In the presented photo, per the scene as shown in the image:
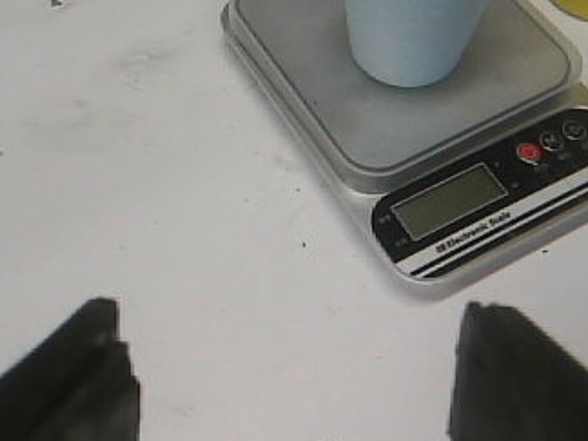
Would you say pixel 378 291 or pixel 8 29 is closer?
pixel 378 291

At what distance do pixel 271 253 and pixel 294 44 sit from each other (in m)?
0.108

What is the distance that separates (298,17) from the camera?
0.458 m

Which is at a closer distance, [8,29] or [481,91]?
[481,91]

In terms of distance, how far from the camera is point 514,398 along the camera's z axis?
0.335 feet

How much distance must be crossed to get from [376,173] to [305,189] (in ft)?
0.157

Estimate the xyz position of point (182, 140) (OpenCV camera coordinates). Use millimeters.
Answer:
(-58, -42, 463)

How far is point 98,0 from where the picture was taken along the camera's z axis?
515 mm

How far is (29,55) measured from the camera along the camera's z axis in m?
0.493

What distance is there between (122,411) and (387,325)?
0.301 metres

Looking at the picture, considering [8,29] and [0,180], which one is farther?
[8,29]

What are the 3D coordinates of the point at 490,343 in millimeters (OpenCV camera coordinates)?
(24, 15, 110)

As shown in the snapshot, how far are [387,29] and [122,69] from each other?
0.546 feet

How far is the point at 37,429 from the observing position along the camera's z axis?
0.087m

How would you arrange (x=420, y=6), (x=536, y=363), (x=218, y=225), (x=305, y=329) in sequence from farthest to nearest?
(x=218, y=225)
(x=305, y=329)
(x=420, y=6)
(x=536, y=363)

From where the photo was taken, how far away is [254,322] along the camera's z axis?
41.0cm

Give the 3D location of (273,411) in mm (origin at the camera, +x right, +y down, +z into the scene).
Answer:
(-9, 81, 389)

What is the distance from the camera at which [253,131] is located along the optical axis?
0.467 meters

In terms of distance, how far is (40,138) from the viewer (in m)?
0.463

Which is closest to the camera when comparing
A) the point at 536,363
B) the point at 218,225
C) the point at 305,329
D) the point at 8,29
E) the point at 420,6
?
the point at 536,363

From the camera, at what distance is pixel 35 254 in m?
0.428

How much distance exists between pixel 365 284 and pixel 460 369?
299 millimetres

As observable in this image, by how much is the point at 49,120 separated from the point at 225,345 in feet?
0.526
